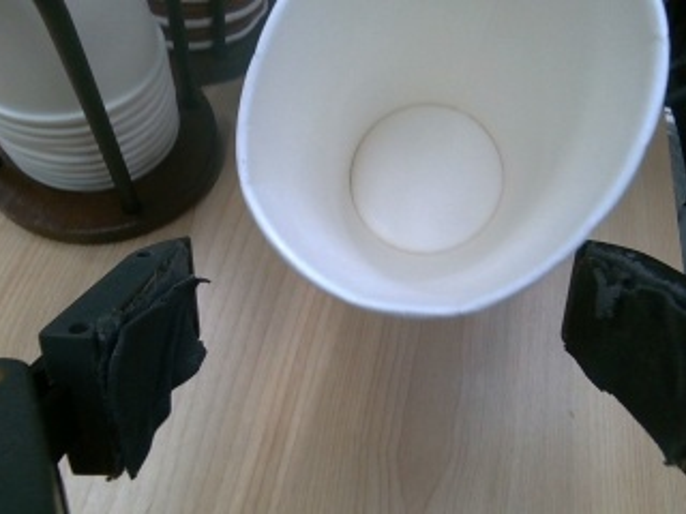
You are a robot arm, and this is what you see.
Prompt: Distance of the white paper cup seen at (449, 161) from the lens (metres)? Use a full sentence.
Response: The white paper cup seen at (449, 161) lies at roughly 0.140 m from the camera.

Prompt: If you stretched a string from the spot at (425, 367) straight to the white paper cup seen at (449, 161), how long would it be (metres)? Use a full sentence.
Response: A straight line from the spot at (425, 367) to the white paper cup seen at (449, 161) would be 0.099 m long.

Prompt: Which is farther out, the spot at (380, 91) or the spot at (419, 356)? Use a full sentence.
Response: Of the spot at (380, 91) and the spot at (419, 356), the one with the larger depth is the spot at (419, 356).

Prompt: Distance of the spot at (667, 420) from the lens (metres)? Use a full sentence.
Response: Looking through the camera, the spot at (667, 420) is about 0.072 m away.

